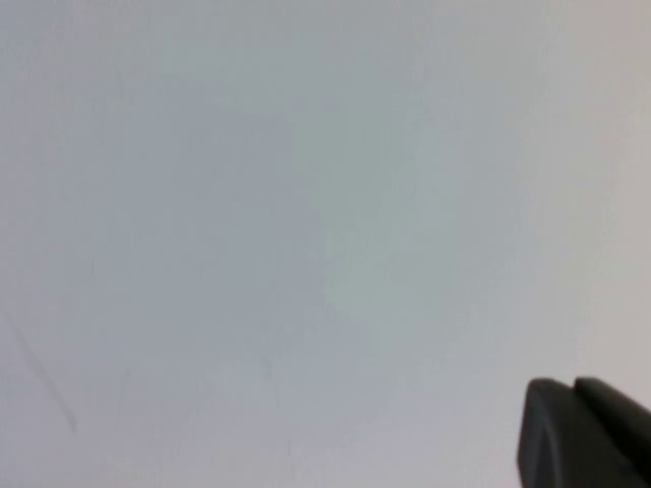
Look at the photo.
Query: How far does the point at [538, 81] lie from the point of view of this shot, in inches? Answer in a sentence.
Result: From the viewpoint of this photo, the point at [538, 81] is 13.9in away.
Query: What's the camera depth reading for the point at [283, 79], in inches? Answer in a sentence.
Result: The distance between the lens and the point at [283, 79] is 14.0in.
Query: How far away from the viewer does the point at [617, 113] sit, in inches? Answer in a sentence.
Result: The z-distance from the camera to the point at [617, 113] is 14.0in.
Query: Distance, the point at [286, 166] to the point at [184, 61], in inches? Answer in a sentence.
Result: The estimated distance from the point at [184, 61] to the point at [286, 166] is 3.2in.
